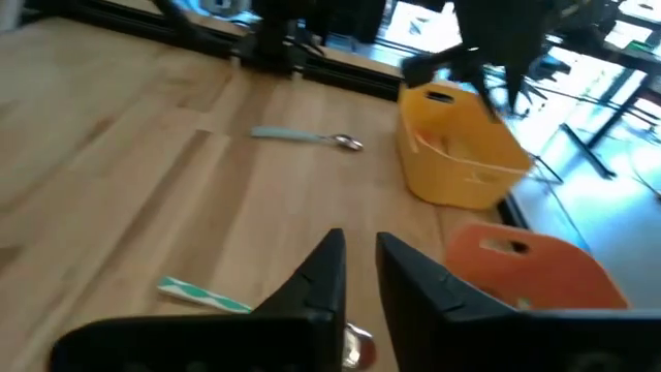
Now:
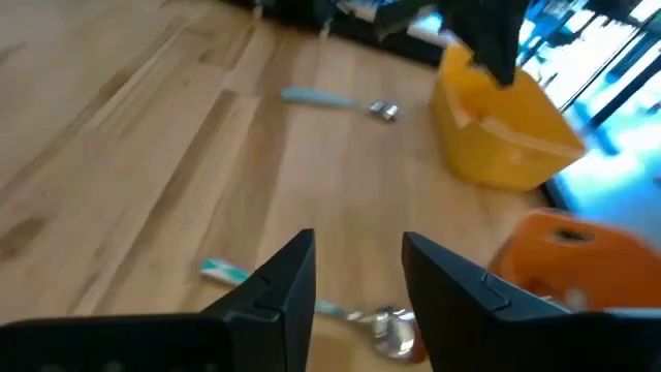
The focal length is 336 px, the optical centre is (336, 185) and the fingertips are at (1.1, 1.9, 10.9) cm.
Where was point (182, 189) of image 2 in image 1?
[150, 217]
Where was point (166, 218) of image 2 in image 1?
[134, 243]
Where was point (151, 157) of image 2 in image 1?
[125, 190]
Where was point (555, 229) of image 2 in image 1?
[491, 238]
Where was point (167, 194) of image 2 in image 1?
[137, 222]
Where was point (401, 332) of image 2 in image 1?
[350, 343]
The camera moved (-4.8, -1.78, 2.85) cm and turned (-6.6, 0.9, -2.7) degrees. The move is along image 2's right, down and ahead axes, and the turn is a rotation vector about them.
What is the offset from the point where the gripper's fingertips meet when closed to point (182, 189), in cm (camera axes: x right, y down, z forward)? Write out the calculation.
Match in image 1: (150, 217)
Lens distortion: small
Without the rotation = (150, 217) rotated by (6.6, -0.9, 2.7) degrees = (143, 169)
Disparity in x = 143 - 182 = -39 px
Pixels from centre = 143 - 336 = -193 px
Depth = (focal length * move right - pixels from centre * move ahead) / disparity = (336 * (-4.8) - (-193) * 2.85) / (-39) = (-1612.8 - (-550.05)) / (-39) = -1062.75 / (-39) = 27.2 cm
Right of the camera = (x - centre x) * depth / focal length = (182 - 336) * 27.2 / 336 = -12.5 cm
Down from the camera = (y - centre y) * depth / focal length = (189 - 185) * 27.2 / 336 = 0.3 cm
From the fingertips = (right, down, depth) - fingertips = (-12.5, 0.3, 27.2) - (1.1, 1.9, 10.9) = (-13.6, -1.6, 16.3) cm
Between the fingers? no
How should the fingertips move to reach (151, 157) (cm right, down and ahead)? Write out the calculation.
Match in image 1: (125, 190)
Lens distortion: small
Without the rotation = (125, 190) rotated by (6.6, -0.9, 2.7) degrees = (117, 141)
Disparity in x = 117 - 151 = -34 px
Pixels from centre = 117 - 336 = -219 px
Depth = (focal length * move right - pixels from centre * move ahead) / disparity = (336 * (-4.8) - (-219) * 2.85) / (-34) = (-1612.8 - (-624.15)) / (-34) = -988.65 / (-34) = 29.1 cm
Right of the camera ~ -16.3 cm
Down from the camera ~ -2.5 cm
From the fingertips = (right, down, depth) - fingertips = (-16.3, -2.5, 29.1) - (1.1, 1.9, 10.9) = (-17.4, -4.4, 18.2) cm
Between the fingers? no
